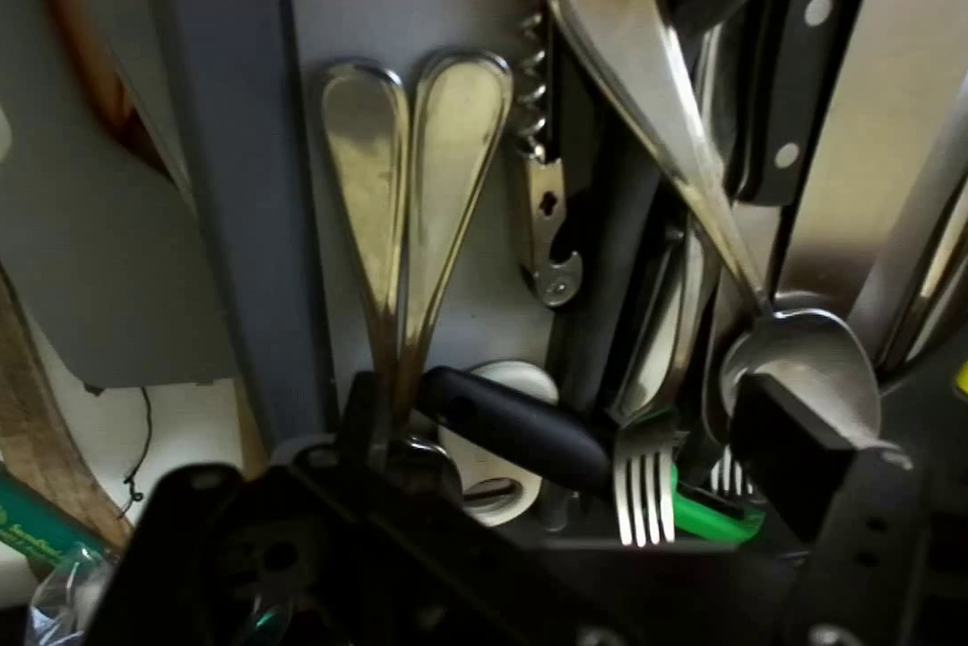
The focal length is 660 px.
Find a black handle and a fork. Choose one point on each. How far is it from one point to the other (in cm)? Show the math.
Black handle: pixel (519, 430), depth ≈ 23.4 cm
Fork: pixel (643, 499), depth ≈ 25.5 cm
Difference across the image ≈ 5.9 cm
Depth difference = 25.5 − 23.4 = 2.1 cm
Total distance = √(difference across the image² + depth difference²) = √(5.9² + 2.1²) = 6.3 cm
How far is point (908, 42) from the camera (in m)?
0.17
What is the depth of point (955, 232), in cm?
23.6
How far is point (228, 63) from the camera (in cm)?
13.3
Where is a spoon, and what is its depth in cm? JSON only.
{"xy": [813, 350], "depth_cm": 22.9}
